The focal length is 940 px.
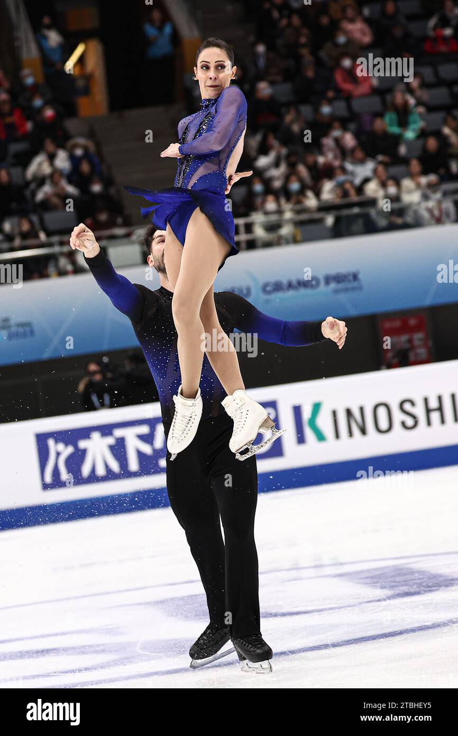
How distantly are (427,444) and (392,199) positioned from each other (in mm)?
2597

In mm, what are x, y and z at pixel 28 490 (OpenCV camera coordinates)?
(-1628, 991, 7613)

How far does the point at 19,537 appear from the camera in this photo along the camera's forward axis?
722 cm

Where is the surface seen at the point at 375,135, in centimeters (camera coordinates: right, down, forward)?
(185, -292, 1177)

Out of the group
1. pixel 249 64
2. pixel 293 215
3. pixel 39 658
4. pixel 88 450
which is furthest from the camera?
pixel 249 64

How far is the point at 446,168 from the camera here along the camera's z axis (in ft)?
37.6

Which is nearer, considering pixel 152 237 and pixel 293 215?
pixel 152 237

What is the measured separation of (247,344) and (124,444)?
52.0 inches

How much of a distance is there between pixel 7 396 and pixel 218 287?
7.68 ft

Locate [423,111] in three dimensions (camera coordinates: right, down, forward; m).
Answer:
(2.52, -3.31, 12.12)

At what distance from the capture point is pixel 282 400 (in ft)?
26.0

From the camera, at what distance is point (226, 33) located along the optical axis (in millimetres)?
14297

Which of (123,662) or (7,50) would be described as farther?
(7,50)

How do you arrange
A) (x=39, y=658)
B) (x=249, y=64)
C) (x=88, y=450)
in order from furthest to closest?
(x=249, y=64), (x=88, y=450), (x=39, y=658)

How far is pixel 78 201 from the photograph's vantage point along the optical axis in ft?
34.7

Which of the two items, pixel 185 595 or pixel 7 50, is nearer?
pixel 185 595

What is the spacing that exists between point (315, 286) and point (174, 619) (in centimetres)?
529

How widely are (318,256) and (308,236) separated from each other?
222 mm

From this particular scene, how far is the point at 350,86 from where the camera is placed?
41.2ft

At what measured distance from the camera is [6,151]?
37.3 feet

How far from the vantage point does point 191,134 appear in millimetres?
3354

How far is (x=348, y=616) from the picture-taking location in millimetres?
4148

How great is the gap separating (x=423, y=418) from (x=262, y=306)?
195 cm
